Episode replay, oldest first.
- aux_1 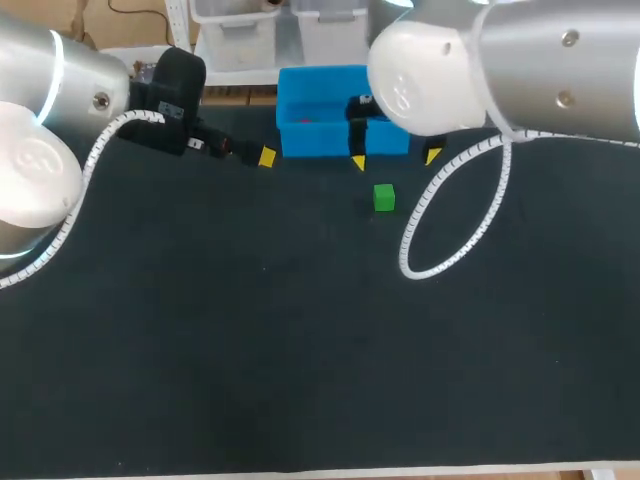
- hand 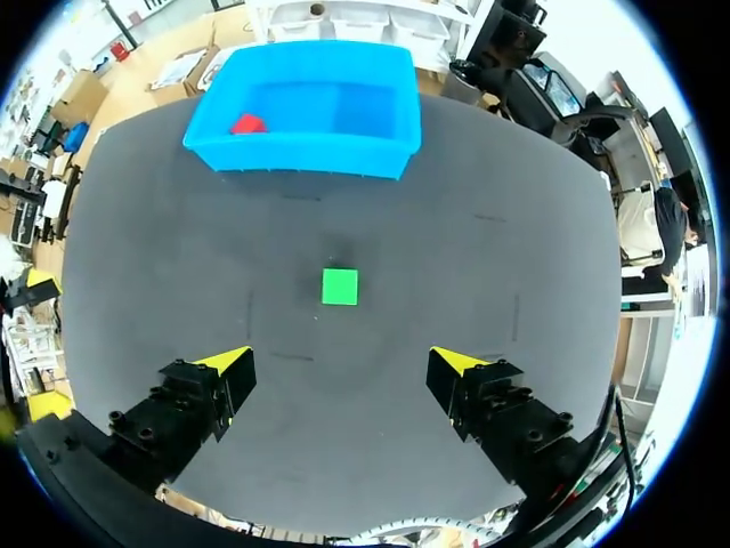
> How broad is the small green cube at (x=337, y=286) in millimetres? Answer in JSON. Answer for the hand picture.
{"answer_mm": 30}
